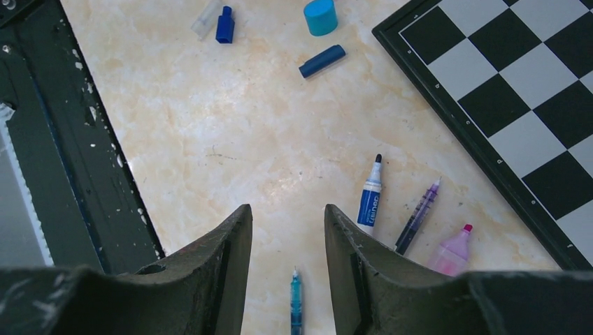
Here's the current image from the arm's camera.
Please identify which of the pink highlighter located at (447, 262) and the blue marker located at (371, 188) is closest to the gripper fingertips.
(a) the blue marker
(b) the pink highlighter
=> (a)
Which way to the purple pen located at (412, 226) from the tool tip, left or right?
(a) right
(b) left
=> (a)
The purple pen located at (412, 226) — how far ahead of the fingertips along the approach axis?
(a) 1.2 centimeters
(b) 2.1 centimeters
(c) 3.9 centimeters
(d) 0.6 centimeters
=> (c)
